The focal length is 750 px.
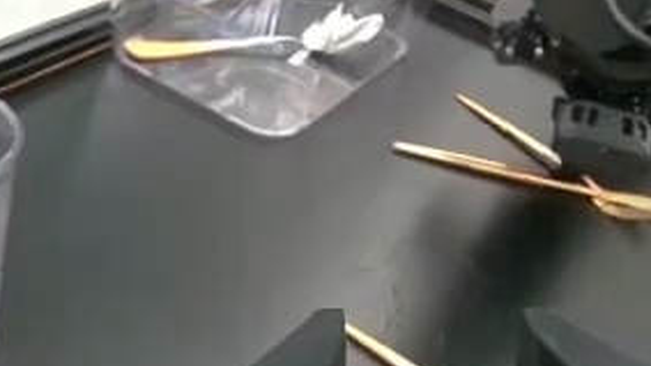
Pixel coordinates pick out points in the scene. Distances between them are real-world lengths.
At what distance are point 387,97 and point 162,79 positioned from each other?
0.550 feet

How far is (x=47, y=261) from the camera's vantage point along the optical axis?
1.188 ft

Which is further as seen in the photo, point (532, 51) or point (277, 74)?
point (277, 74)

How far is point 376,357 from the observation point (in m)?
0.36

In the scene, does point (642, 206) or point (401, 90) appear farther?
point (401, 90)

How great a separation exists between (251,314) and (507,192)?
222 millimetres

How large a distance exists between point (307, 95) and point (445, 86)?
134mm

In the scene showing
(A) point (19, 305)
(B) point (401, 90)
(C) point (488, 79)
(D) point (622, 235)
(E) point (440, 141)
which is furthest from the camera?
(C) point (488, 79)

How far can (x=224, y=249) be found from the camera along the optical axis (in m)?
0.40

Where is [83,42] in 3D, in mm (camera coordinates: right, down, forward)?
(-160, -93, 510)

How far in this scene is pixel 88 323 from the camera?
0.34 metres

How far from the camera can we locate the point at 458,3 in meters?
0.74

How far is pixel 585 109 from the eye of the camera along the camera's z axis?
43.5 centimetres

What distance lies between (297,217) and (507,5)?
19.5 centimetres

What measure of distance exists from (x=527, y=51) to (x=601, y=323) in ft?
0.57

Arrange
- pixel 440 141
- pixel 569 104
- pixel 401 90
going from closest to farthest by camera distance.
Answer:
pixel 569 104, pixel 440 141, pixel 401 90

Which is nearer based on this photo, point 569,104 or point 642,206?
point 569,104

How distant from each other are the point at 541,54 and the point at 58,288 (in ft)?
1.02

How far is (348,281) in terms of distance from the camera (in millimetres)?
398

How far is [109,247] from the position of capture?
0.38m

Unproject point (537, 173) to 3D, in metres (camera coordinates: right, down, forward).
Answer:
(0.154, -0.006, 0.534)

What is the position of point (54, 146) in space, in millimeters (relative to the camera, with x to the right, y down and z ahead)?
(-153, -20, 432)

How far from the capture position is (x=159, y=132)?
0.47 metres
